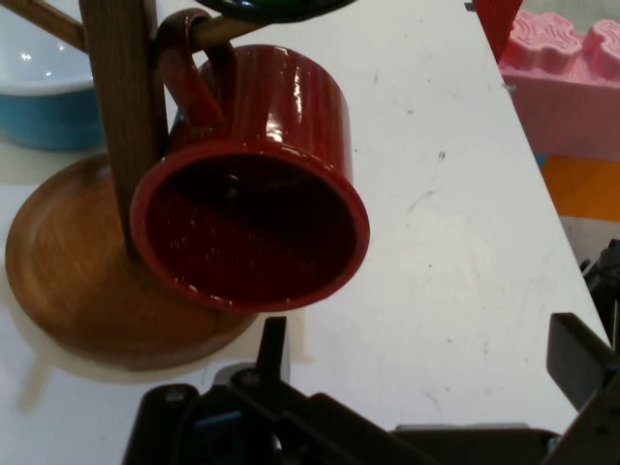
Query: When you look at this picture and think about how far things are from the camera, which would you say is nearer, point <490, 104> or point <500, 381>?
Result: point <500, 381>
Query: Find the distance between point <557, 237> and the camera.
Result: 38.8 centimeters
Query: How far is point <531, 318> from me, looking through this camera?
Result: 34.6 centimeters
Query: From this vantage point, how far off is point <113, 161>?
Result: 26.6 centimeters
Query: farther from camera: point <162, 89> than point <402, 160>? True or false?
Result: false
